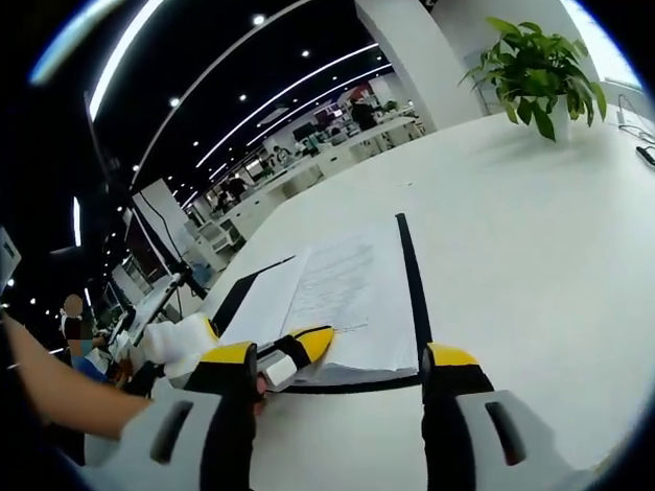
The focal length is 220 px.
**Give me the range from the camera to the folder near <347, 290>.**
292 millimetres.

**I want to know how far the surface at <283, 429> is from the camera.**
169 millimetres.

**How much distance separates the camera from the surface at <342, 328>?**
240 millimetres.

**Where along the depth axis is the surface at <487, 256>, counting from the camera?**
214 millimetres.

